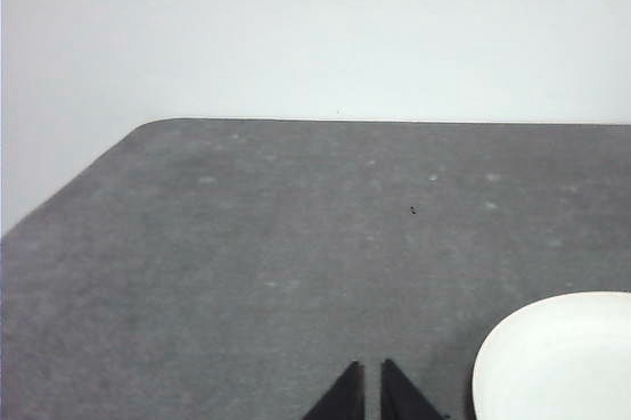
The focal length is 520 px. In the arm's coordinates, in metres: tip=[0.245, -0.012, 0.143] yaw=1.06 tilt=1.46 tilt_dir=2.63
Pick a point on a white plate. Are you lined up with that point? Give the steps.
White plate: pixel (604, 411)
Going straight down, the gripper lands: below the picture
Offset right in the picture ≈ 0.127 m
Offset up in the picture ≈ 0.118 m
Picture right, in the arm's axes = (cos(yaw), sin(yaw)) = (cos(1.06), sin(1.06)) = (0.489, 0.872)
Picture up, in the arm's axes = (-sin(yaw), cos(yaw)) = (-0.872, 0.489)
Move = offset right × picture right + offset up × picture up = 0.127 × (0.489, 0.872) + 0.118 × (-0.872, 0.489) = (-0.041, 0.168) m
Target = tip + move = (0.245, -0.012) + (-0.041, 0.168) = (0.204, 0.156) m
Distance to move = √((-0.041)² + 0.168²) = 0.173 m
Lined up (within 0.02 m)? 0.173 ≥ 0.02, so no
